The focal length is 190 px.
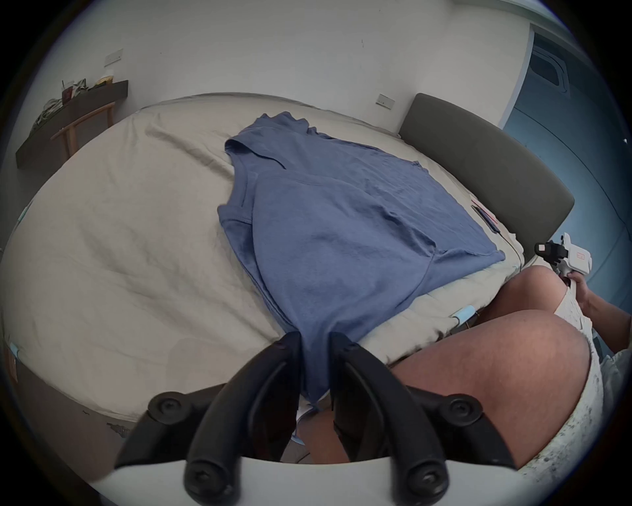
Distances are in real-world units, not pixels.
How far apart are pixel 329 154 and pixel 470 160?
3.739ft

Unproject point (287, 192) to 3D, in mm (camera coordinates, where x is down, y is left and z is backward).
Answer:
(-69, 33, -202)

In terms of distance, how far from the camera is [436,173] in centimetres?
75.3

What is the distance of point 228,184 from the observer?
20.9 cm

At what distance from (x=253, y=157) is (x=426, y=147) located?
146.5cm

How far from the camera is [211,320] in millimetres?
110

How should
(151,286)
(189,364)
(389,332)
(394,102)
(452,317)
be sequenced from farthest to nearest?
(394,102)
(452,317)
(389,332)
(151,286)
(189,364)

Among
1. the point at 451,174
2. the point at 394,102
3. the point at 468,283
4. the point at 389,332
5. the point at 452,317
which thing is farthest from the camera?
the point at 394,102

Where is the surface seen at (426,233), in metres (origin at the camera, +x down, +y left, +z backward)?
(-0.033, -0.179, -0.270)

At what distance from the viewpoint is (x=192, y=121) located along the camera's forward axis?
0.37 m

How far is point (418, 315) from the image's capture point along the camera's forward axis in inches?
6.30

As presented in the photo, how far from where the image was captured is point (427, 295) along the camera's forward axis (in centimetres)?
18.9

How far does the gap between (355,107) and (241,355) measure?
1.67 metres

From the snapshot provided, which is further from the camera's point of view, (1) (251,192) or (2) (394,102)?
(2) (394,102)

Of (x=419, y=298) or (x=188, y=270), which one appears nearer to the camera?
(x=188, y=270)

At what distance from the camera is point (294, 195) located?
20.1 centimetres

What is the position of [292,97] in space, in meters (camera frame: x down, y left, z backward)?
(-1.104, 0.168, -1.011)

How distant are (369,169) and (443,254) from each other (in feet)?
0.83

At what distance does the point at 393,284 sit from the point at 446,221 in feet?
0.96

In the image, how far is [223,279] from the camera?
0.439 feet

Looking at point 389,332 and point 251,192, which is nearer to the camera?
point 389,332

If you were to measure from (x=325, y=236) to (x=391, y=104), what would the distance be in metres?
1.73

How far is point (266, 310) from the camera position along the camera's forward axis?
0.435ft
